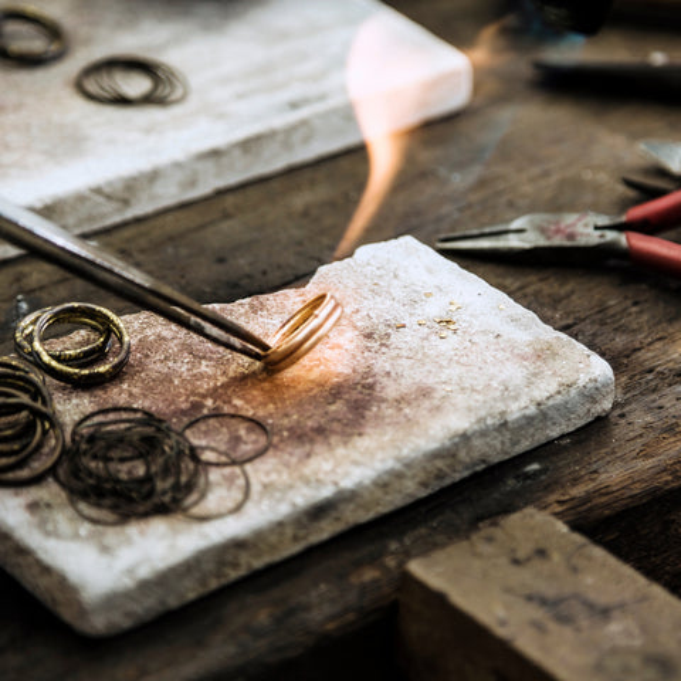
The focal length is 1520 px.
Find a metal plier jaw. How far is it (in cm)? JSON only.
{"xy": [541, 236], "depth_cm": 39.2}
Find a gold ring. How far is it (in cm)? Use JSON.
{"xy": [78, 318], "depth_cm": 34.1}
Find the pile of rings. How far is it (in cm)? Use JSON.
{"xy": [151, 467], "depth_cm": 30.5}
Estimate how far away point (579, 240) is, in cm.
38.9
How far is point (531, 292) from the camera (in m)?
0.385
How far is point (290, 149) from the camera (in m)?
0.440
